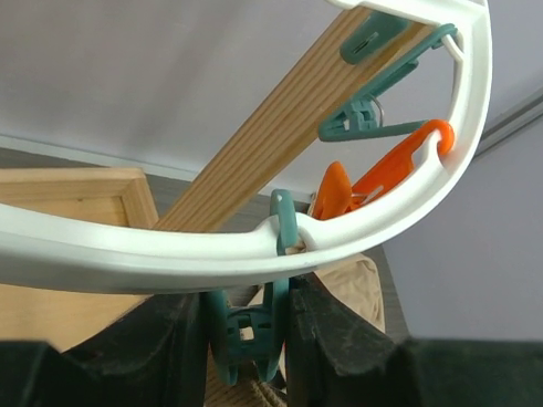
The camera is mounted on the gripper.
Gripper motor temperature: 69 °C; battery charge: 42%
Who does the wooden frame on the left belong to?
The photo can't show who owns it.
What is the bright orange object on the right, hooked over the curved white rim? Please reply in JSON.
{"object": "clip"}
Range to the surface at (499, 2)? Answer in a sentence.
The estimated depth of the surface at (499, 2) from the camera is 21.8 inches.
What is the distance between the surface at (96, 11) and the teal clip at (247, 343), measured point to point? Answer in a sentence.
The distance separating the surface at (96, 11) and the teal clip at (247, 343) is roughly 16.5 inches.
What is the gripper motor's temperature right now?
69 °C
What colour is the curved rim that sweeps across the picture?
White
Compared with the teal clip at (247, 343), is the surface at (228, 280) farther from the camera? True or false?
False
